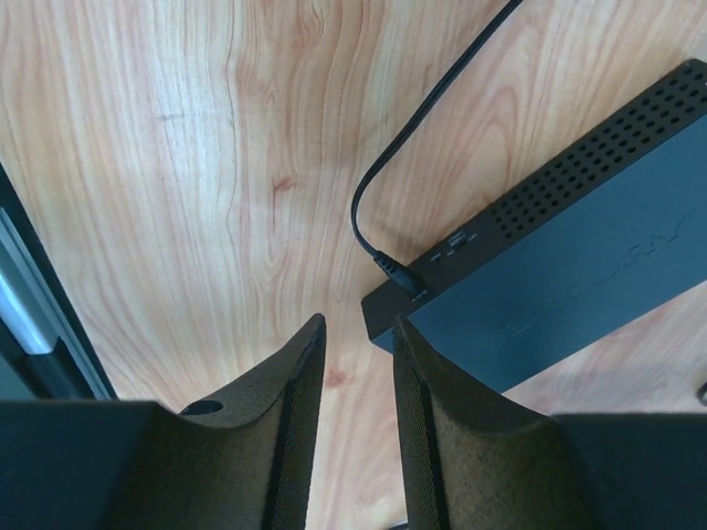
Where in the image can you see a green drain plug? not found
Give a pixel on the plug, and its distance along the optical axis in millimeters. (396,273), 173mm
